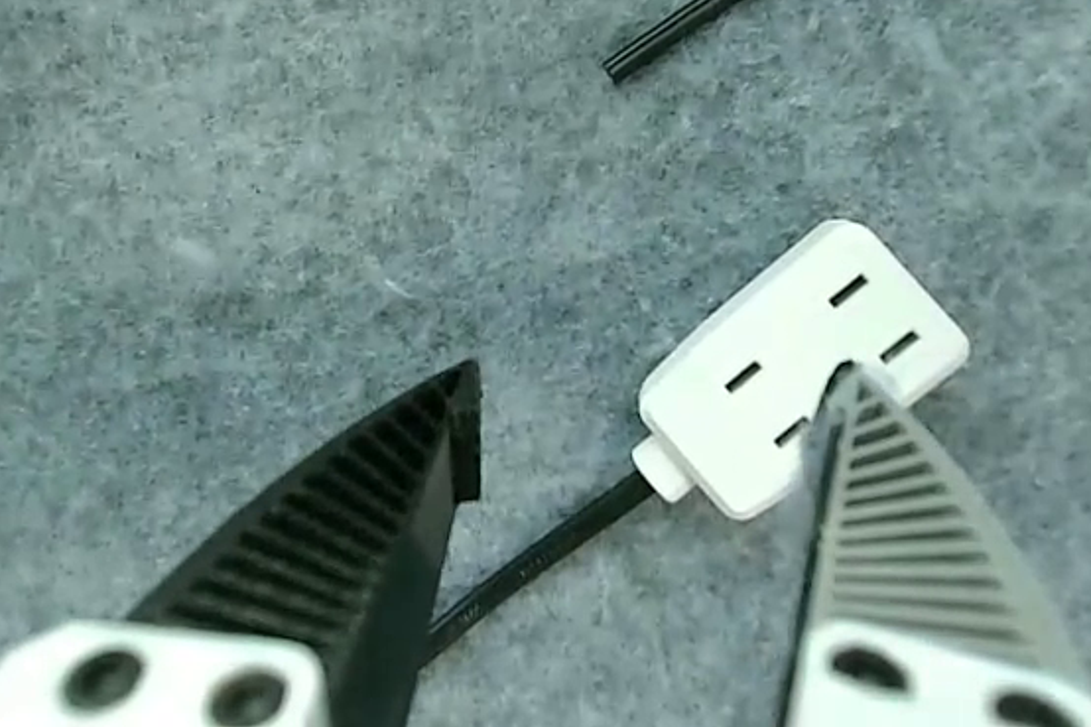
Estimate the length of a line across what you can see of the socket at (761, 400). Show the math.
Real size ≈ 5.5 cm
Edges: (654, 489), (913, 276)
Size in pixels = √((913 - 654)² + (489 - 276)²) = 335 px
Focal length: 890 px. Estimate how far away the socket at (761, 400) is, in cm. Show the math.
Depth = focal length × real size / size in pixels = 890 × 5.5 / 335 = 14.6 cm
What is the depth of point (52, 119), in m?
0.178
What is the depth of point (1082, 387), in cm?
15.6
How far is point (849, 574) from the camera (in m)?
0.086
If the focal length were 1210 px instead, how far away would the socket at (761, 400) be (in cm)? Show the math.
Depth = focal length × real size / size in pixels = 1210 × 5.5 / 335 = 19.9 cm
